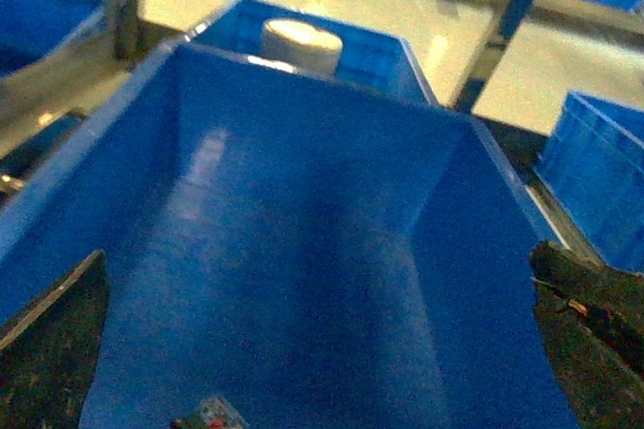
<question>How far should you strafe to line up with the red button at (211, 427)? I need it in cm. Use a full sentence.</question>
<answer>For the fingers to line up with the red button at (211, 427), the hand should shift 4.6 cm to the left.</answer>
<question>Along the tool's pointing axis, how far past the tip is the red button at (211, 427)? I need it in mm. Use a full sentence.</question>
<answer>The red button at (211, 427) lies ahead of the gripper tips, along the gripper axis, by 126 mm.</answer>
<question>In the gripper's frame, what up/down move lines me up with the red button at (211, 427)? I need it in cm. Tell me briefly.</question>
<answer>It's 24.9 cm down in the gripper's frame.</answer>
